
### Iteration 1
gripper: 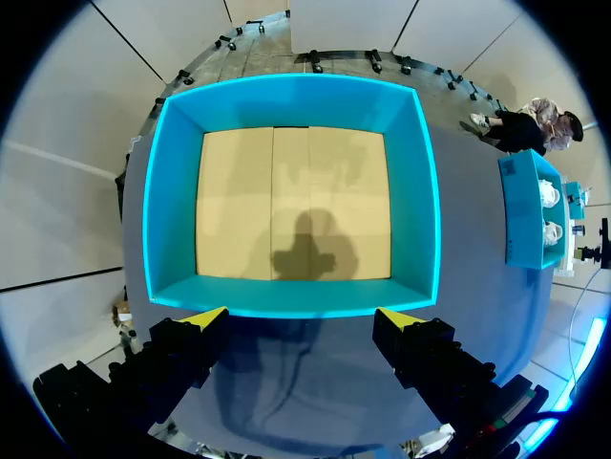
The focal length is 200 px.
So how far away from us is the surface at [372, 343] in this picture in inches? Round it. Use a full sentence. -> The distance from the camera to the surface at [372, 343] is 14 in.
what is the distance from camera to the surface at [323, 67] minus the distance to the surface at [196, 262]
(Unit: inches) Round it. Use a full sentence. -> Relative to the camera, the surface at [323, 67] is deeper than the surface at [196, 262] by 31 in.

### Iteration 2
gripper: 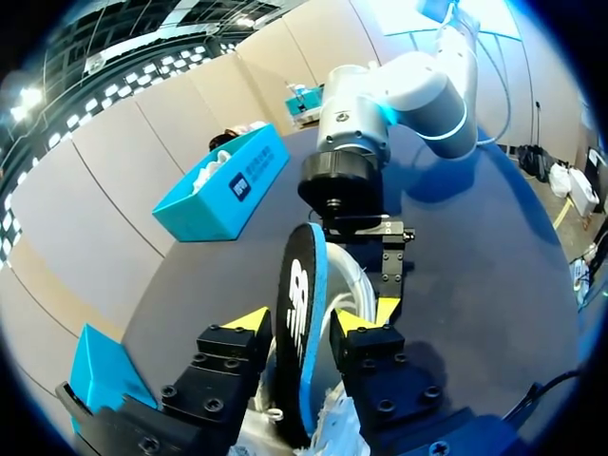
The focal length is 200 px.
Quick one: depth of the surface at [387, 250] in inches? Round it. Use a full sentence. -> In camera coordinates, the surface at [387, 250] has a depth of 7 in.
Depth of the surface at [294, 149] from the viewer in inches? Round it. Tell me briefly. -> The depth of the surface at [294, 149] is 28 in.

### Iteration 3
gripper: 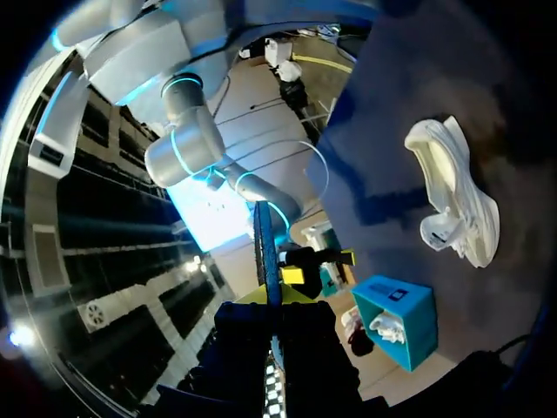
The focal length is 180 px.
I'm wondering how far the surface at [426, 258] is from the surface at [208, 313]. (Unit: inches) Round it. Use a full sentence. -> In the real scene, the surface at [208, 313] and the surface at [426, 258] are separated by 261 in, point to point.
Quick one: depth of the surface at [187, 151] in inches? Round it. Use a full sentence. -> The range from the camera to the surface at [187, 151] is 13 in.

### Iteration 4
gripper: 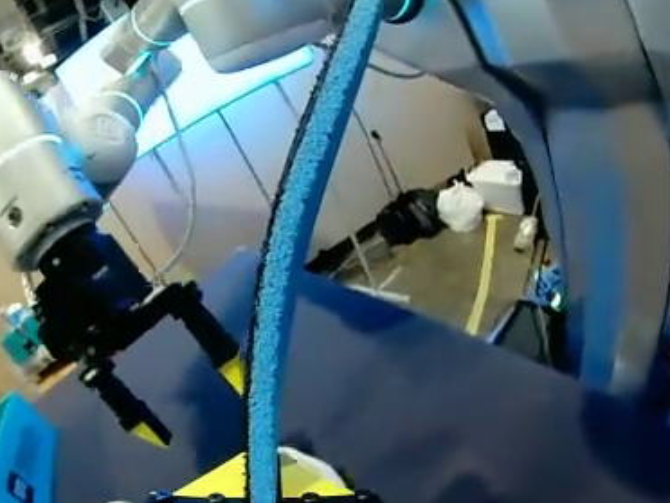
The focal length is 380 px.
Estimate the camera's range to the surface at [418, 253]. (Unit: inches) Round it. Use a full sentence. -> From the viewpoint of this photo, the surface at [418, 253] is 90 in away.
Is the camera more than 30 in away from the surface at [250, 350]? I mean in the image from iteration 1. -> nope

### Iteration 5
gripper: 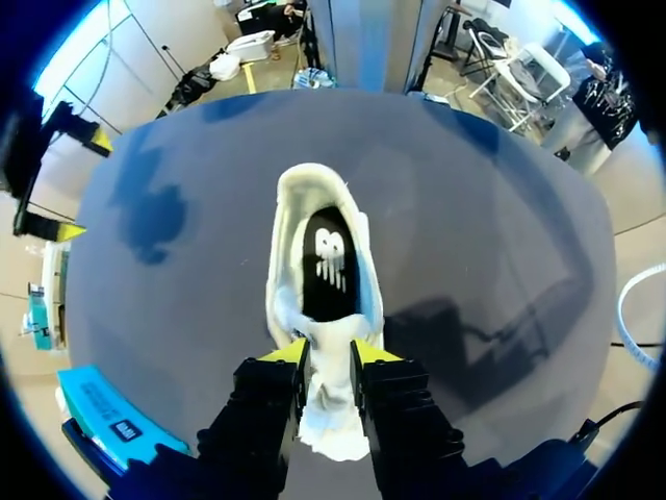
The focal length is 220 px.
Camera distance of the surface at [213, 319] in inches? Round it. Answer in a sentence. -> The distance from the camera to the surface at [213, 319] comes out to 10 in.
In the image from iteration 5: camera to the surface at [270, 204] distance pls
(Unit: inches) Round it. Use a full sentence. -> The z-distance from the camera to the surface at [270, 204] is 10 in.

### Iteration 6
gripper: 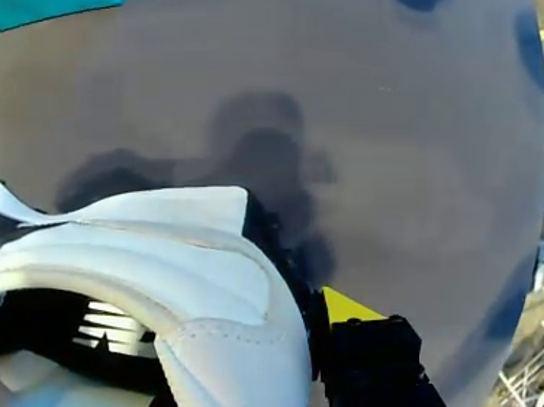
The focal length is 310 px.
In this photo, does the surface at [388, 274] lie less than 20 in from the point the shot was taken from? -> yep
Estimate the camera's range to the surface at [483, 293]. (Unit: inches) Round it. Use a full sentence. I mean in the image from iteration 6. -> Seen from the camera, the surface at [483, 293] lies at a depth of 14 in.
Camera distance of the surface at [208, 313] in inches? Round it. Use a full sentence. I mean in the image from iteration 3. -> The camera sees the surface at [208, 313] at a depth of 212 in.
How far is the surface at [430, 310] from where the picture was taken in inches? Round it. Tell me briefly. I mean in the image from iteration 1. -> The surface at [430, 310] is at a depth of 14 in.
